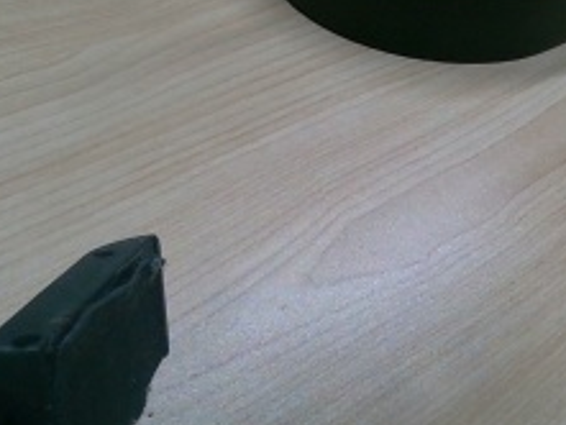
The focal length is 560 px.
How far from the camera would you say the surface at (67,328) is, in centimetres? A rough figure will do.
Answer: 7 centimetres.
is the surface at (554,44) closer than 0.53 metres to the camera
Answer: Yep.
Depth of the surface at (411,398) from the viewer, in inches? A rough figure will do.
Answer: 5 inches.
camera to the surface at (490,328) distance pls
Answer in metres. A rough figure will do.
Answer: 0.14 metres.
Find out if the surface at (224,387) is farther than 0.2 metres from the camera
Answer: Nope.
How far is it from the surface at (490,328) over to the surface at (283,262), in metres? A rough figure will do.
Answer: 0.06 metres.
